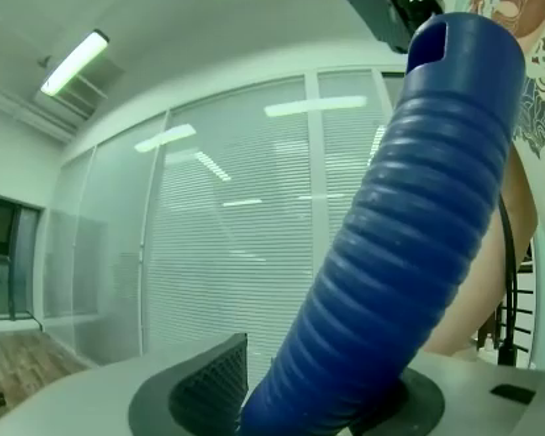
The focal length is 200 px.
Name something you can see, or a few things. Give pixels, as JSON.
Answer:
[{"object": "ribbed blue grip", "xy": [408, 228]}]

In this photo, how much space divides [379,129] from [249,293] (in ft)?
3.97

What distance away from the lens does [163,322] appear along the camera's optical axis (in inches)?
44.89

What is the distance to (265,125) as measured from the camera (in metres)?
1.27

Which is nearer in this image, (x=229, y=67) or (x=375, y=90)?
(x=375, y=90)

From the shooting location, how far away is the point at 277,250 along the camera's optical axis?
1.05m

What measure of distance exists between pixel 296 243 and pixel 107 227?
1.69 metres

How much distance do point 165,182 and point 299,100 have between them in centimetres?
112.7

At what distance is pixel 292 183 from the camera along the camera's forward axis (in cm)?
111.9

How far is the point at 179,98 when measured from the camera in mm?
1608

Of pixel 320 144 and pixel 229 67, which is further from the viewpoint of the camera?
pixel 229 67

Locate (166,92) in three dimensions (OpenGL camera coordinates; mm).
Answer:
(-1054, 1256, -1704)

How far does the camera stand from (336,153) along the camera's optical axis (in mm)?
1085

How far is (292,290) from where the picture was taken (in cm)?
97.3

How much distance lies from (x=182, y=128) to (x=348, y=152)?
1.30 metres

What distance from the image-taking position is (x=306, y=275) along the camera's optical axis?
0.97m

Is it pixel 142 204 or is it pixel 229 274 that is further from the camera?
pixel 142 204

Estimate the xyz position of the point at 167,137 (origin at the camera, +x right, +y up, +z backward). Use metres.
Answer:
(-0.881, 0.687, -1.536)
